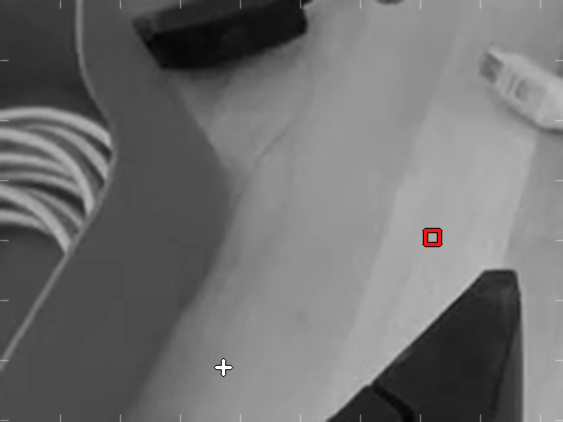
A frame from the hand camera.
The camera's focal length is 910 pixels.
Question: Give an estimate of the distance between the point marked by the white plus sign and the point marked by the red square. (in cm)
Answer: 8.7cm

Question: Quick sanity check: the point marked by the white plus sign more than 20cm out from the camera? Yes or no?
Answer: Yes

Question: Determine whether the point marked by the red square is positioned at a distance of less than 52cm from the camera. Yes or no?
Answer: Yes

